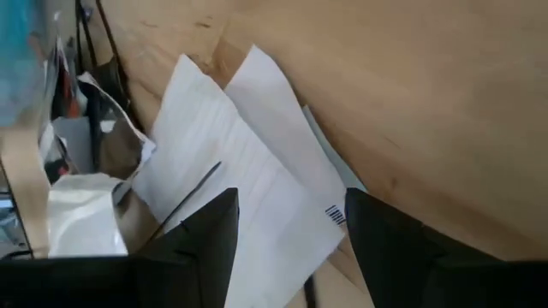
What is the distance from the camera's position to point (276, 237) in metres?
0.13

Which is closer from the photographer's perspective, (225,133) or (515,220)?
(515,220)

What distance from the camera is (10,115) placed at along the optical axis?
1.212 feet

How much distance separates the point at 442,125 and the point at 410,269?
5.2 cm

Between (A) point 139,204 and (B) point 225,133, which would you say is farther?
(A) point 139,204

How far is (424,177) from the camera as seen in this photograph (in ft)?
0.32

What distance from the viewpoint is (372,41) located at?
4.33 inches

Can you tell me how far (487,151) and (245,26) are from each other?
0.418 ft

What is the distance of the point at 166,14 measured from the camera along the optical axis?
0.662 ft

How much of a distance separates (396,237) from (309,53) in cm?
8.8

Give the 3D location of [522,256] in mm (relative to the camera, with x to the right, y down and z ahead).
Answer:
(73, 30, 80)

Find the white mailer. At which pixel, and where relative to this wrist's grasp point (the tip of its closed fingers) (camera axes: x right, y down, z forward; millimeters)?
[249,197], offset (-23, 4, 33)

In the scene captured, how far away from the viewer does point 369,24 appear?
0.364 feet

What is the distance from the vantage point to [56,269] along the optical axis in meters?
0.03

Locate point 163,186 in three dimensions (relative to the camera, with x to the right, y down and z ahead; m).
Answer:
(-0.076, 0.024, 0.189)

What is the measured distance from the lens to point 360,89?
112 millimetres
